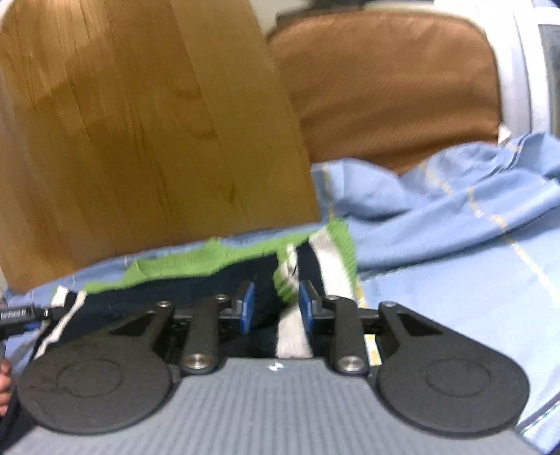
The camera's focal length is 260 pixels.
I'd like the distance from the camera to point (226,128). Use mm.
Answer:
~308 millimeters
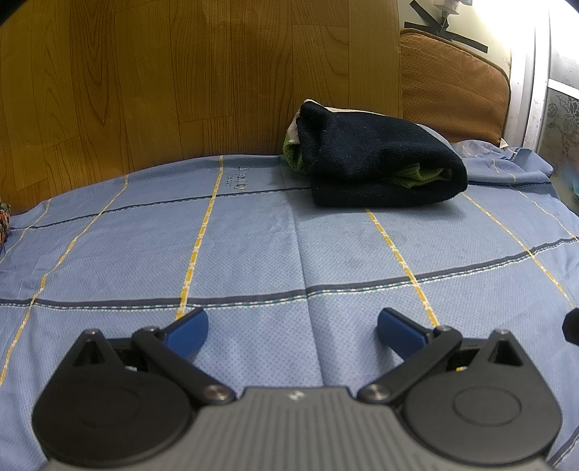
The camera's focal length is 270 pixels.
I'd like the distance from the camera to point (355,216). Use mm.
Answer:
~242 millimeters
